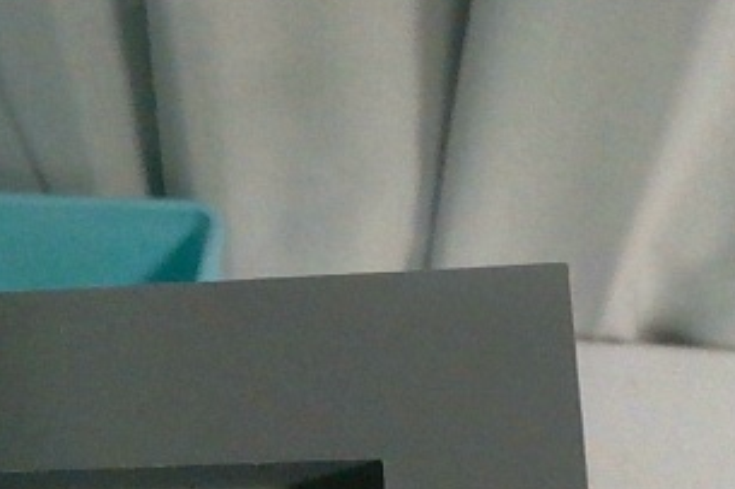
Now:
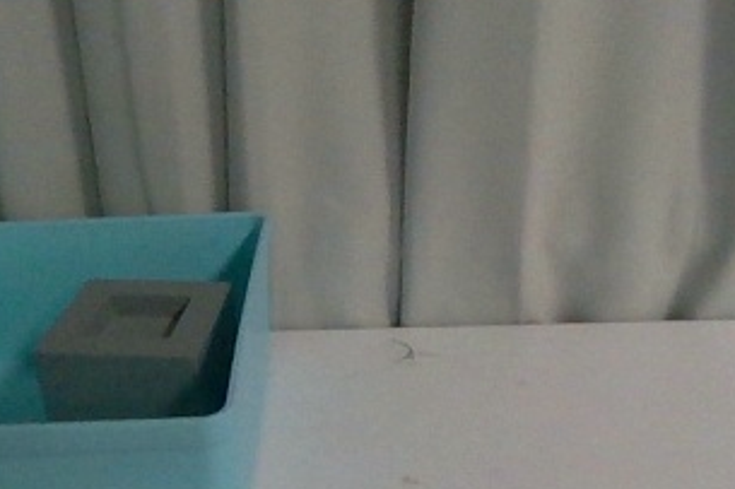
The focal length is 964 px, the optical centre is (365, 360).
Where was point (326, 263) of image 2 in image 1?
[317, 247]
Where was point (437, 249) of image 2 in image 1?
[488, 249]
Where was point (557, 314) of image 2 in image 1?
[653, 326]
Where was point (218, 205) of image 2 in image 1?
[144, 173]
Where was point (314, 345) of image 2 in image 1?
hidden
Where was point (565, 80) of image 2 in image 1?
out of view
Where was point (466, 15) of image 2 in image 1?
out of view
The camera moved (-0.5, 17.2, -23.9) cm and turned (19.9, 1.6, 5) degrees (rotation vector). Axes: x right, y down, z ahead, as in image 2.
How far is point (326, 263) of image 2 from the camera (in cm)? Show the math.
Same point in image 1: (317, 247)
Lens distortion: small
Corrected for the turn = (317, 247) rotated by (-19.9, -1.6, -5) degrees = (294, 592)
Shift in y = 592 - 263 = 329 px
Pixels from centre = 592 - 360 = 232 px
Depth = (focal length * move down - pixels from centre * move ahead) / shift = (964 * 17.2 - 232 * (-23.9)) / 329 = (16580.8 - (-5544.8)) / 329 = 22125.6 / 329 = 67.3 cm
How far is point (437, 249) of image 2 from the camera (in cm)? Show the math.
Same point in image 1: (488, 249)
Lens distortion: small
Corrected for the turn = (488, 249) rotated by (-19.9, -1.6, -5) degrees = (467, 578)
Shift in y = 578 - 249 = 329 px
Pixels from centre = 578 - 360 = 218 px
Depth = (focal length * move down - pixels from centre * move ahead) / shift = (964 * 17.2 - 218 * (-23.9)) / 329 = (16580.8 - (-5210.2)) / 329 = 21791 / 329 = 66.2 cm
